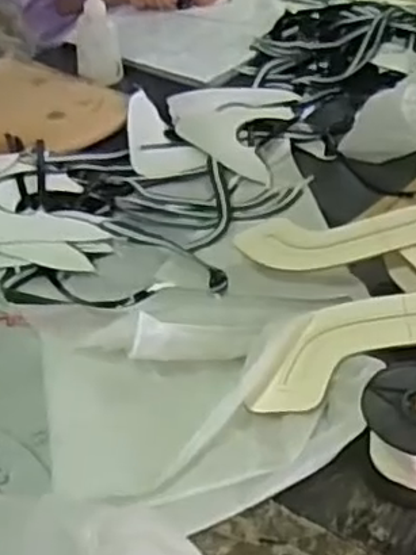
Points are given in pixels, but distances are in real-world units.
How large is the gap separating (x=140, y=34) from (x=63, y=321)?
74.5 centimetres

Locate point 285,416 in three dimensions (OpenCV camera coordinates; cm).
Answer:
(6.2, 11.1, 63.6)

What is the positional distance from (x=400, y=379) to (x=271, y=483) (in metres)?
0.123

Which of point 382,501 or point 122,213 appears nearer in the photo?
point 382,501

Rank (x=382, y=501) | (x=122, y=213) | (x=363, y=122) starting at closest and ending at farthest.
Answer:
1. (x=382, y=501)
2. (x=122, y=213)
3. (x=363, y=122)

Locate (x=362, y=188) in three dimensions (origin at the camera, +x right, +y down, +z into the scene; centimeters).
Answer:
(19.6, -11.3, 100.2)

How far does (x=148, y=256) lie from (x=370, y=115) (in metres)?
0.377

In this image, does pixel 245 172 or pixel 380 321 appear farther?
pixel 245 172

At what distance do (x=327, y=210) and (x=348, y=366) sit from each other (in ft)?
1.149

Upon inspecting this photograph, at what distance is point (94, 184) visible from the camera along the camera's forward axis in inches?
38.43

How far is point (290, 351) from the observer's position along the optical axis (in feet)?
2.189

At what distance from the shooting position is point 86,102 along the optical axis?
44.73 inches

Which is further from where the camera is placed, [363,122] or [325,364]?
[363,122]

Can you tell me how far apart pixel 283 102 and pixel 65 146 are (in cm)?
33.0

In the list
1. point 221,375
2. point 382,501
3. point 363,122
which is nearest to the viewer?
point 382,501

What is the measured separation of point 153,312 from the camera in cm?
69.9

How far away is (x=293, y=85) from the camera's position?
121.9 cm

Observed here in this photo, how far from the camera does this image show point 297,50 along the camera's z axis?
129.6 centimetres

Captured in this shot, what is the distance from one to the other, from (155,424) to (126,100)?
61.7 cm

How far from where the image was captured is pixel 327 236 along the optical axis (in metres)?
0.799

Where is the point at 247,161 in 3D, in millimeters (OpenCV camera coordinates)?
(51, -148, 1026)

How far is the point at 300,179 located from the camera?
99.8 cm

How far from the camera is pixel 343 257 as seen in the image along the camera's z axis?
0.790 metres
